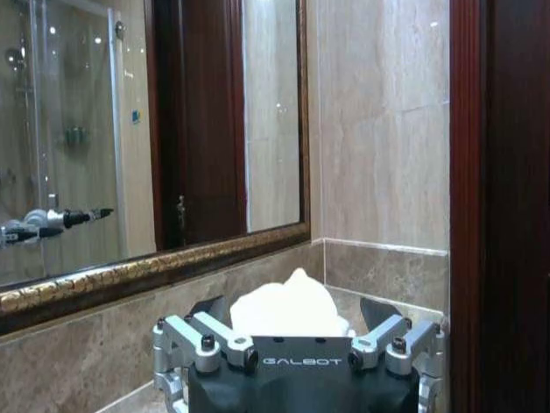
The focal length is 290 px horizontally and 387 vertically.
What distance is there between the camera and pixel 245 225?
3.857ft

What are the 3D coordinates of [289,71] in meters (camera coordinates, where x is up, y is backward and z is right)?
(0.373, -1.059, 0.053)

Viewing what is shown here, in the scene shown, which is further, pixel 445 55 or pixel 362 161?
pixel 362 161

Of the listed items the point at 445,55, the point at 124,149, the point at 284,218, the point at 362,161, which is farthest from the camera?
the point at 124,149

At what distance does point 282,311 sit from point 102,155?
76.07 inches

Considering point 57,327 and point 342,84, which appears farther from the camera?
point 342,84

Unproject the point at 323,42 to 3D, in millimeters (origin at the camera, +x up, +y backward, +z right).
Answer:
(412, -961, 163)

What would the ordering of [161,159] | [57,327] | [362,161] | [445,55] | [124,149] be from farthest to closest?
[124,149] → [161,159] → [362,161] → [445,55] → [57,327]

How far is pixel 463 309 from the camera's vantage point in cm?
69.5

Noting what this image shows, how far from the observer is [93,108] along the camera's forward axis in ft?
6.694

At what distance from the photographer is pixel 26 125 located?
139.3 cm

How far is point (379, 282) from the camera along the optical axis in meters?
0.837

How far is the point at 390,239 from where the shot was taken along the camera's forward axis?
82.9 cm

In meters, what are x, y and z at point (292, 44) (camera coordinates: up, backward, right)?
(0.413, -0.976, 0.058)

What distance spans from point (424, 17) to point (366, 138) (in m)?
0.276

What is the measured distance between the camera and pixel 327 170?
956 mm

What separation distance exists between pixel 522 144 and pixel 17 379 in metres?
1.051

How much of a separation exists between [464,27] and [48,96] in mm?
2078

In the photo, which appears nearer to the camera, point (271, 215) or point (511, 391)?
point (511, 391)

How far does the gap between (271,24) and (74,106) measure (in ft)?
4.956

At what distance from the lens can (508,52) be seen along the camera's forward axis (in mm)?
713

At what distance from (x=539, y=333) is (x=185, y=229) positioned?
151.5 cm

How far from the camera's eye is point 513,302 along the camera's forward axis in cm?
72.2
